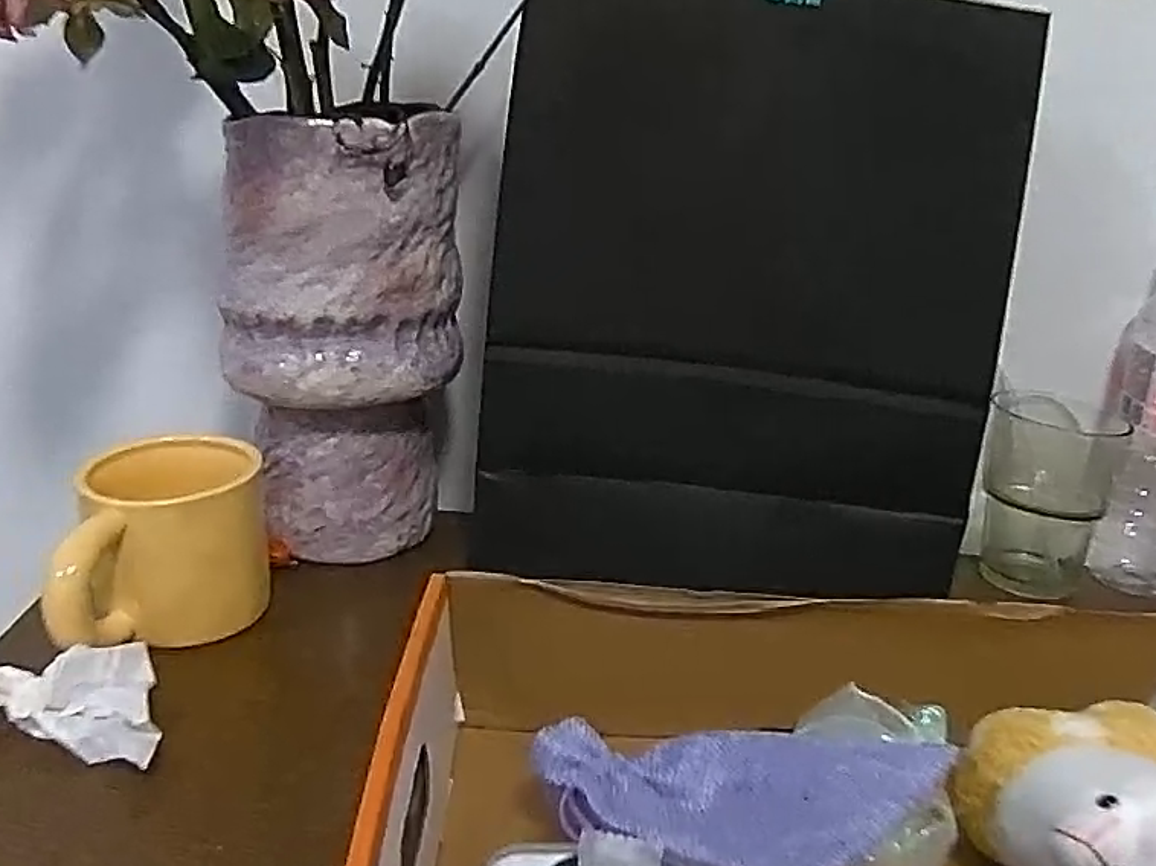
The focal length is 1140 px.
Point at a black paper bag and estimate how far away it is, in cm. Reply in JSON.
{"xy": [758, 214], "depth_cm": 52.7}
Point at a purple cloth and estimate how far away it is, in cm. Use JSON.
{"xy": [792, 811], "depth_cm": 34.2}
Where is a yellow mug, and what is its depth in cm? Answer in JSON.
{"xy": [174, 551], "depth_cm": 48.2}
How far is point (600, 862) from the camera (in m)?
0.321
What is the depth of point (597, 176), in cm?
51.6
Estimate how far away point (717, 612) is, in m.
0.459
